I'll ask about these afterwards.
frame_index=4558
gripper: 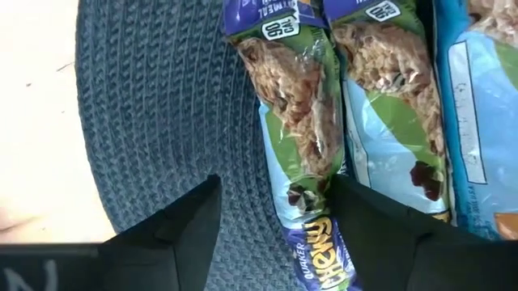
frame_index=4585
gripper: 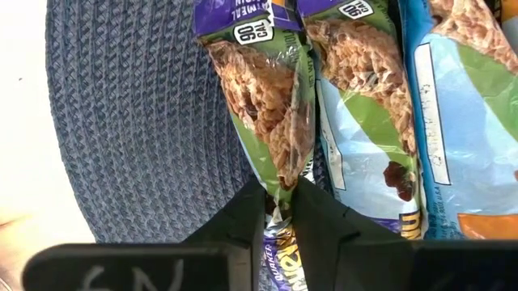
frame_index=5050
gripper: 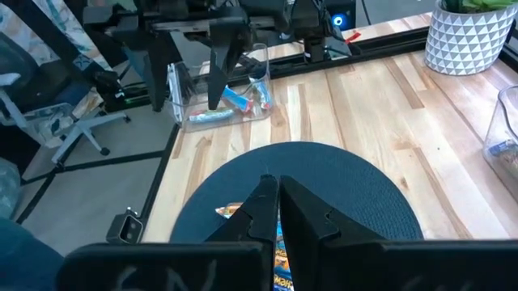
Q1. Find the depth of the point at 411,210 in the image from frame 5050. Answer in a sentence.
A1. In camera coordinates, the point at 411,210 in the image from frame 5050 has a depth of 14.7in.

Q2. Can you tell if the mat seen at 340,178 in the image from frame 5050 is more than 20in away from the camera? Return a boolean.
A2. false

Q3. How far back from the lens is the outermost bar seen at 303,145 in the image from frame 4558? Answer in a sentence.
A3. The outermost bar seen at 303,145 in the image from frame 4558 lies at roughly 3.5in from the camera.

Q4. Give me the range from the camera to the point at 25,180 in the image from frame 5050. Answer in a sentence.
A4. The image puts the point at 25,180 in the image from frame 5050 at a depth of 82.9in.

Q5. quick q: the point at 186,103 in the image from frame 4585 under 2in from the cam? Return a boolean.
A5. false

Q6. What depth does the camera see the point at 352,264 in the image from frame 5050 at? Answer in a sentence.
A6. The distance between the lens and the point at 352,264 in the image from frame 5050 is 1.8in.

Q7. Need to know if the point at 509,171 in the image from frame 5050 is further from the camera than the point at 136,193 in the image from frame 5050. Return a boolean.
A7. false

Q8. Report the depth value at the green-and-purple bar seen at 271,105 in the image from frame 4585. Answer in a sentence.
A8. The camera sees the green-and-purple bar seen at 271,105 in the image from frame 4585 at a depth of 3.3in.

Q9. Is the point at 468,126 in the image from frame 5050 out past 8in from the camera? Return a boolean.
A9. true

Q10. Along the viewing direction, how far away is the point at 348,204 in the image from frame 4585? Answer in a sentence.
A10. The z-distance from the camera to the point at 348,204 in the image from frame 4585 is 3.8in.

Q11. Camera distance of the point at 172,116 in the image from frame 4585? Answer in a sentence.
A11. The point at 172,116 in the image from frame 4585 lies at roughly 4.1in from the camera.

